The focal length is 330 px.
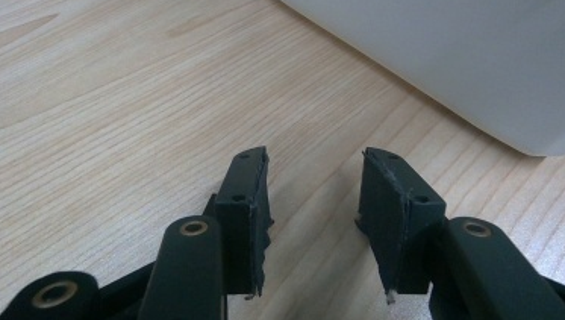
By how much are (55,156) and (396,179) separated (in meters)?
0.12

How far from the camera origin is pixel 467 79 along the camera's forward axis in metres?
0.11

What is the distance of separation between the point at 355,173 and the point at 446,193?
31mm

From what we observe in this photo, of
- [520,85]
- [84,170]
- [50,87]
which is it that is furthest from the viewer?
[50,87]

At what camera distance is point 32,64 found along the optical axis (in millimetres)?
150

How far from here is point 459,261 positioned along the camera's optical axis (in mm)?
60

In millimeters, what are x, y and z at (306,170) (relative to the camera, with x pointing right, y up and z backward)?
(9, -4, -118)

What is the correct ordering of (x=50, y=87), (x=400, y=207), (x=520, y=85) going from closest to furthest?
1. (x=400, y=207)
2. (x=520, y=85)
3. (x=50, y=87)

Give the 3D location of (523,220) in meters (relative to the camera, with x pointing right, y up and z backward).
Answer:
(0.079, -0.020, -0.106)

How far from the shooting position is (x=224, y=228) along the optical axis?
73mm

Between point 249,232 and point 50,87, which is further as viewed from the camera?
point 50,87

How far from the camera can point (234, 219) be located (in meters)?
0.07

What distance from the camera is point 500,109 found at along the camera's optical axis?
0.11 m

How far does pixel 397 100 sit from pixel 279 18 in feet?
0.24

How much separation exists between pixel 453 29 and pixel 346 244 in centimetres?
7.6

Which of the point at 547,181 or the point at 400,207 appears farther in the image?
the point at 547,181

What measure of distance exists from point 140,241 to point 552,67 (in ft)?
0.43

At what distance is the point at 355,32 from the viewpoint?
0.448 ft

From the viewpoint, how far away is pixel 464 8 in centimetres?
9.7

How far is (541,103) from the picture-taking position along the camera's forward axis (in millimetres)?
97

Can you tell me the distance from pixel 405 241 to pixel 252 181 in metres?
0.04

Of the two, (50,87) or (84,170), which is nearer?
(84,170)

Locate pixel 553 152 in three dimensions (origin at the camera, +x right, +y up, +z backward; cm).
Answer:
(8.9, 0.2, -10.7)
